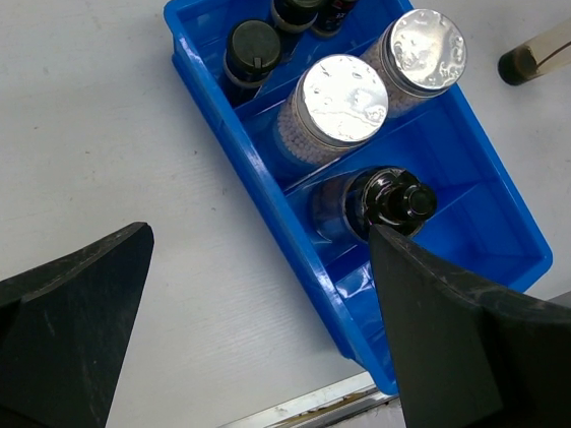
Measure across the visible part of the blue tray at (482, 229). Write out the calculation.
Actual size ~ 20.6 cm
Edges: (259, 210), (461, 93)
Size in the image = sqrt((461 - 259)**2 + (210 - 93)**2) = 233 px
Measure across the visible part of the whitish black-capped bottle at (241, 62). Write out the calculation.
Actual size ~ 3.8 cm
Edges: (223, 59), (273, 68)
Size in the image = sqrt((273 - 223)**2 + (68 - 59)**2) = 51 px
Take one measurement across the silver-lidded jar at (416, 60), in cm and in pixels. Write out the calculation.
Actual size ~ 5.5 cm
Edges: (396, 20), (435, 95)
Size in the image = sqrt((435 - 396)**2 + (95 - 20)**2) = 85 px
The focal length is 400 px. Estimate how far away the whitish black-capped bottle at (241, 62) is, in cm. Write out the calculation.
Distance = focal length * actual size / size in the image = 400 * 3.8 / 51 = 29.8 cm
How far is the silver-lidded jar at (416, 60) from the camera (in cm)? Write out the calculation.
Distance = focal length * actual size / size in the image = 400 * 5.5 / 85 = 25.9 cm
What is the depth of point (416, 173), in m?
0.417
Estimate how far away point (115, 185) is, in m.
0.355
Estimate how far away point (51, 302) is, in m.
0.086
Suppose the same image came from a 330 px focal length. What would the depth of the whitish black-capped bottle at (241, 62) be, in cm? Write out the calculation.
Distance = focal length * actual size / size in the image = 330 * 3.8 / 51 = 24.6 cm
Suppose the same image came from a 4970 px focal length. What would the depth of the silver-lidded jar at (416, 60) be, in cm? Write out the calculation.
Distance = focal length * actual size / size in the image = 4970 * 5.5 / 85 = 321.6 cm
